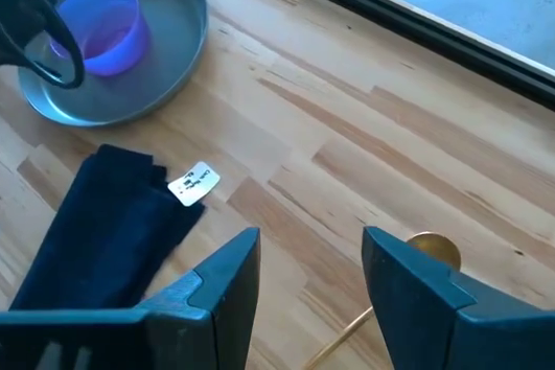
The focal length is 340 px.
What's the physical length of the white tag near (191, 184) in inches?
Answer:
2.0 inches
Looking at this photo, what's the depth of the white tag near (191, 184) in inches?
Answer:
14.8 inches
